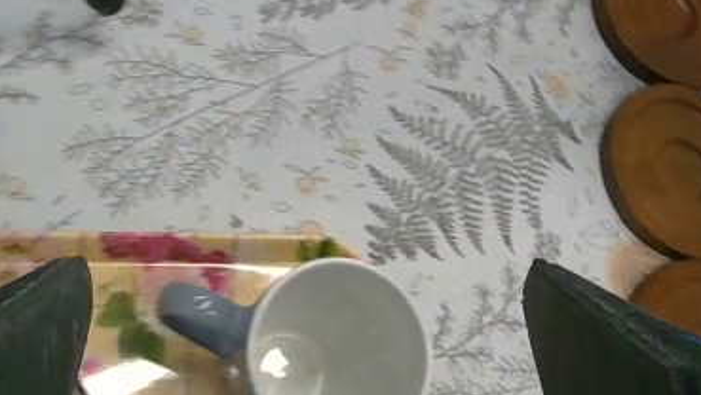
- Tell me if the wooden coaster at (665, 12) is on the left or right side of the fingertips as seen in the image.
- right
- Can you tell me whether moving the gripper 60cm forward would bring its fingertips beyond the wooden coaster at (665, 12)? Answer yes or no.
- yes
